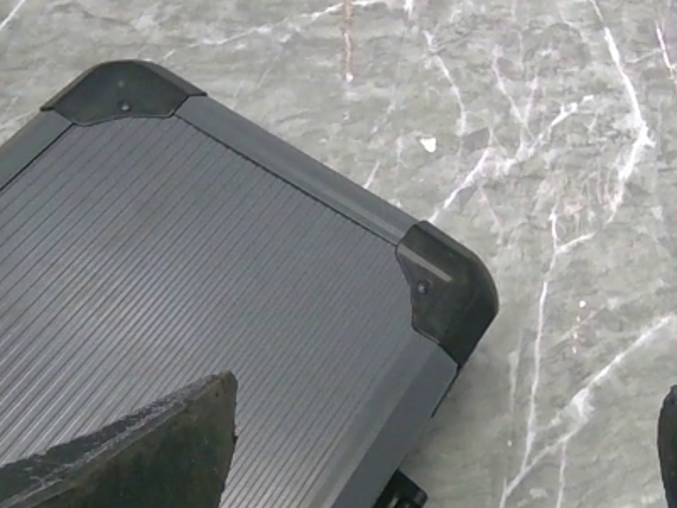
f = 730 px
Can you tell if the spot at pixel 129,4 is more than 0.95 m away from the camera?
Answer:
No.
Depth to the spot at pixel 549,174, please. Give it in metres. Reply in plain English.
Answer:
About 0.447 m from the camera.
Find the distance between the spot at pixel 154,193 and the camera. Give it in metres. Reply in plain English.
Answer:
0.316 m.
Need to know if the spot at pixel 630,10 is further from the camera than the spot at pixel 460,407.
Answer:
Yes.
Does the spot at pixel 368,9 lie beyond 0.4 m of the camera?
Answer:
Yes.
